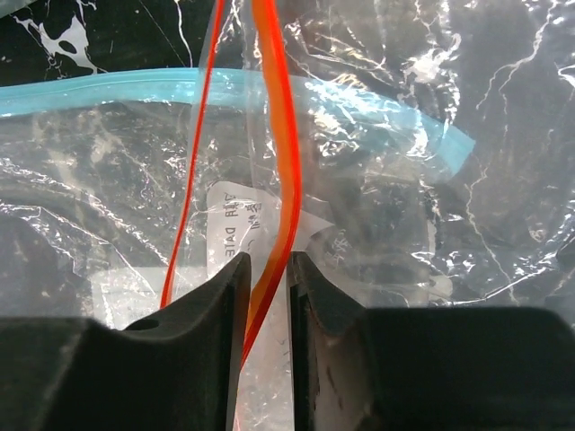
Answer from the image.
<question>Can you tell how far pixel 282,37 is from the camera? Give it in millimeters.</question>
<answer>140 mm</answer>
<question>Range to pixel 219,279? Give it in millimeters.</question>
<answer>107 mm</answer>
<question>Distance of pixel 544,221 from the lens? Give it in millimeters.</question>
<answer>142 mm</answer>
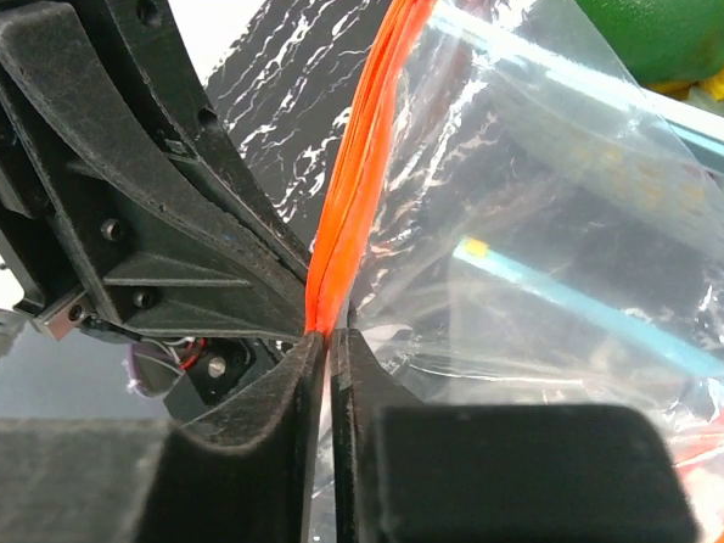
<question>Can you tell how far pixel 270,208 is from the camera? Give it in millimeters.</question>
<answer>156 mm</answer>
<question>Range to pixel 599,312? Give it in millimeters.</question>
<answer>375 mm</answer>
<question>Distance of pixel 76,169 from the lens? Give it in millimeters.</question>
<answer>134 mm</answer>
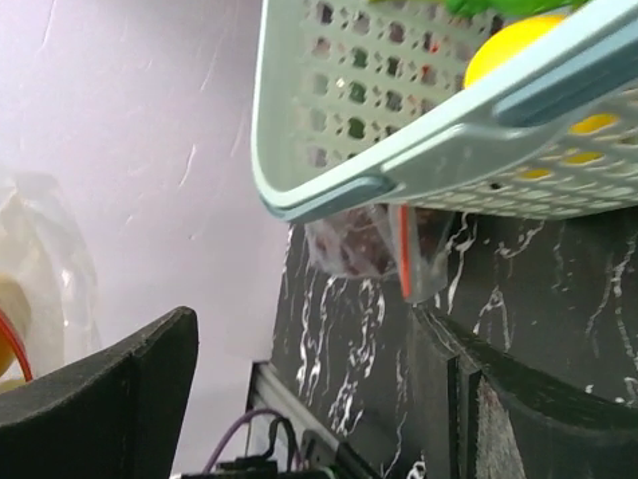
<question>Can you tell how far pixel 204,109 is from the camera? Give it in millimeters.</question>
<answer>707 mm</answer>
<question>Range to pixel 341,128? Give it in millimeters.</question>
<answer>293 mm</answer>
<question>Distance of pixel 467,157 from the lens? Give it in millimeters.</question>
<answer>148 mm</answer>
